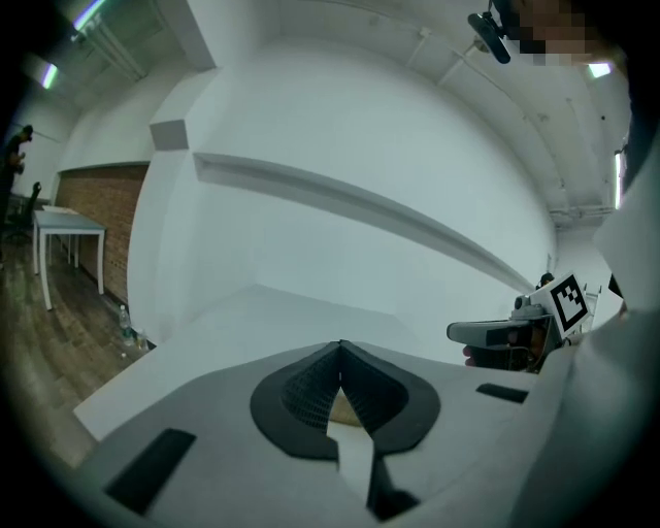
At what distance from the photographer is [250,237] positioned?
3.000 feet

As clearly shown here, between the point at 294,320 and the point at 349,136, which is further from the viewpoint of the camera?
the point at 349,136

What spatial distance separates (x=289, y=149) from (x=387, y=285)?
1074mm

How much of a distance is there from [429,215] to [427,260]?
358mm

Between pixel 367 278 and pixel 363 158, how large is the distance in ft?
2.528

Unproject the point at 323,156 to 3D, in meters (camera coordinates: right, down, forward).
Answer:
(-0.068, -0.613, 0.790)

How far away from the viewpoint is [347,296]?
1.036 meters

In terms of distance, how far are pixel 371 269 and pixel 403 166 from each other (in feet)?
2.355

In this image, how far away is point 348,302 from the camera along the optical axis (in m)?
1.041

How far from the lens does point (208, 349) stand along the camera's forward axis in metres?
0.302

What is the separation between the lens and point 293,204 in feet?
3.056

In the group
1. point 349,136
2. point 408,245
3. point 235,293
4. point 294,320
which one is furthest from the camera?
point 408,245

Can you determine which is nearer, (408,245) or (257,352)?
(257,352)

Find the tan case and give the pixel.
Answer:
(348, 415)

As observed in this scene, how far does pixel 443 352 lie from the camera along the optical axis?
1.230 m

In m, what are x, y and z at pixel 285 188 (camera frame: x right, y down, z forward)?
(-0.319, -0.478, 0.914)

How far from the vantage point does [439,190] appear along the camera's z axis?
0.915 m

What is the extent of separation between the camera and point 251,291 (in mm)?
787
